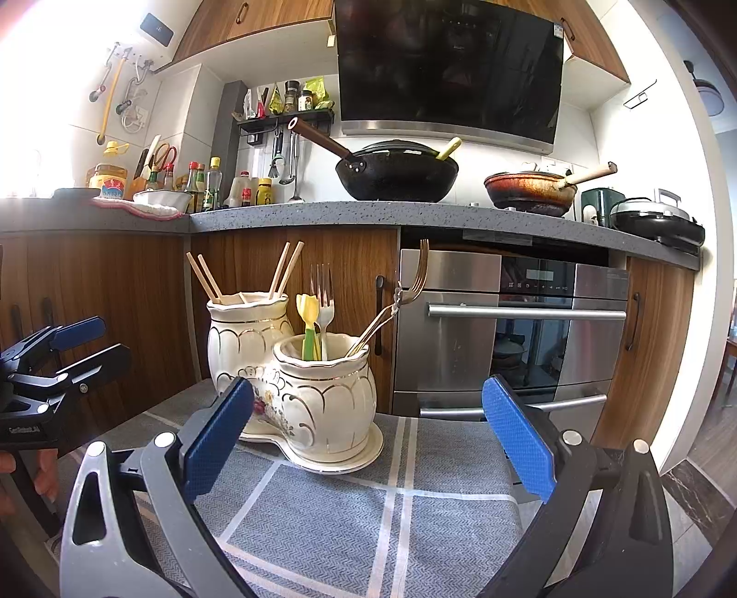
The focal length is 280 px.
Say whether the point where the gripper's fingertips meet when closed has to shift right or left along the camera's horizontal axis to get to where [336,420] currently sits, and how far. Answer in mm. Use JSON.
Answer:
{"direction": "left", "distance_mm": 23}

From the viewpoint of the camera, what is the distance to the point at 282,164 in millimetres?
1018

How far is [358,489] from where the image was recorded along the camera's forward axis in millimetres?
207

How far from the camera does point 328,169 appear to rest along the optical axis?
1.049m

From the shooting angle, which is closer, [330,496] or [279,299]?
[330,496]

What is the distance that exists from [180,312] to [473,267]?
0.635m

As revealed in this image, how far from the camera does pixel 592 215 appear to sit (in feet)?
2.562

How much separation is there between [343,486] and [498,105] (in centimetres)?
123.0

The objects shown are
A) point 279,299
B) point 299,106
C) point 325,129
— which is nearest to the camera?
point 279,299

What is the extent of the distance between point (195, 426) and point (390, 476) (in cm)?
21.2

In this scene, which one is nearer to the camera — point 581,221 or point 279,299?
point 279,299

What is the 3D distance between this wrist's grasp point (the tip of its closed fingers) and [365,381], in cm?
9.9

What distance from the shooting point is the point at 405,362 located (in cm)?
55.2

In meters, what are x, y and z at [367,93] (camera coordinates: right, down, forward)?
(0.010, -0.784, 0.857)

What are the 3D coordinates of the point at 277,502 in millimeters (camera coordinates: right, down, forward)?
(-73, 167, 184)

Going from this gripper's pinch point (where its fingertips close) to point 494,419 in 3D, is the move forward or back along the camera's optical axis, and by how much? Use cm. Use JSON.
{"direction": "back", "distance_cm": 4.1}

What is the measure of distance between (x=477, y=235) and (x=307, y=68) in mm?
1027

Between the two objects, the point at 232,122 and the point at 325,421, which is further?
the point at 232,122

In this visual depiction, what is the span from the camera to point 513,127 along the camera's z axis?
86.8cm

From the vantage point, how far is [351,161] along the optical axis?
2.167 ft

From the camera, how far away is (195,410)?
0.304 m

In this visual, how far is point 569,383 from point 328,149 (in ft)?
2.621

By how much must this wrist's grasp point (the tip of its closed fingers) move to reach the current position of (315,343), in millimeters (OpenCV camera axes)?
(-48, 3, 131)

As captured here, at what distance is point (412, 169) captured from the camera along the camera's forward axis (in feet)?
2.145

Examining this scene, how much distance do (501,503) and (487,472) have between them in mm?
45

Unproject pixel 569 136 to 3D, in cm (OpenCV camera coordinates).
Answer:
(96.3, -77.9, 90.7)

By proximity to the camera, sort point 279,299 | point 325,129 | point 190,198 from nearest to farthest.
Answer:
point 279,299 < point 190,198 < point 325,129
